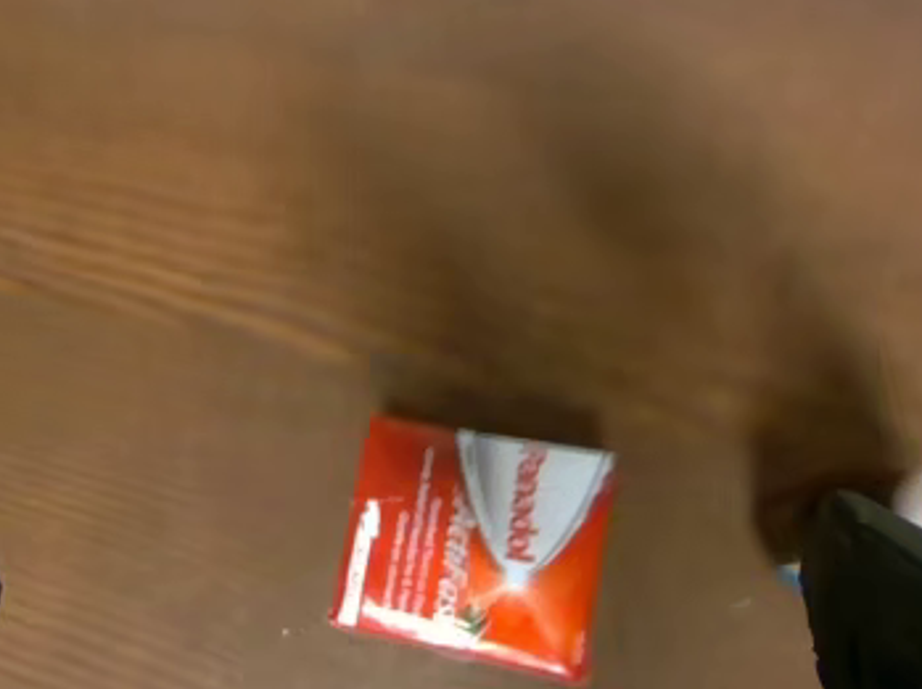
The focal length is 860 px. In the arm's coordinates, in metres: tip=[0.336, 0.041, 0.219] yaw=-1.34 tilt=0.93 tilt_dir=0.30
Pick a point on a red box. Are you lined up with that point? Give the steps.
Red box: at (471, 563)
Where the gripper would land if lowered straight down: (429, 630)
Gap right in the picture ≈ 0.014 m
Gap up in the picture ≈ 0.019 m
Picture right, in the arm's axes = (cos(yaw), sin(yaw)) = (cos(-1.34), sin(-1.34)) = (0.229, -0.973)
Picture up, in the arm's axes = (-sin(yaw), cos(yaw)) = (0.973, 0.229)
Move = gap right × picture right + gap up × picture up = 0.014 × (0.229, -0.973) + 0.019 × (0.973, 0.229) = (0.022, -0.009) m
Target = tip + move = (0.336, 0.041) + (0.022, -0.009) = (0.358, 0.032) m
Length of the move = √(0.022² + (-0.009)²) = 0.024 m
Lined up (within 0.02 m)? 0.024 ≥ 0.02, so no
